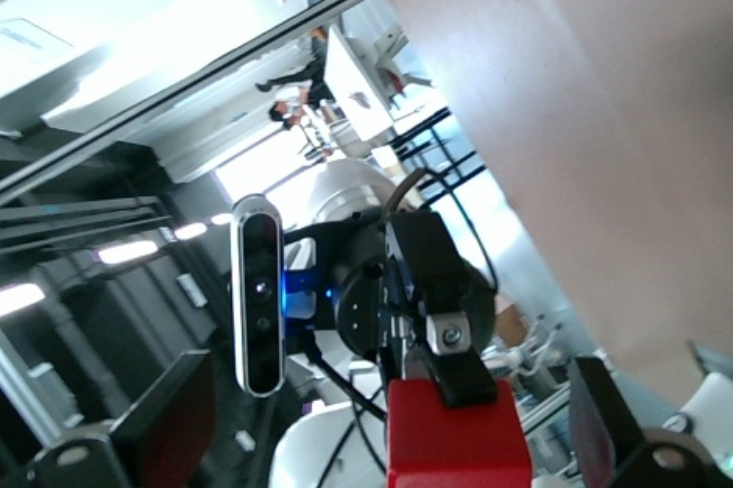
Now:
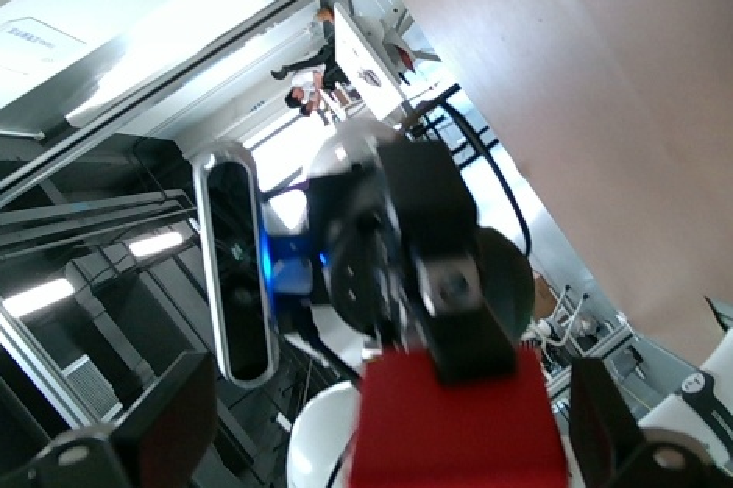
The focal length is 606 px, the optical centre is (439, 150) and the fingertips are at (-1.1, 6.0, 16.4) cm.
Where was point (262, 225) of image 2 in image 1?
[283, 266]
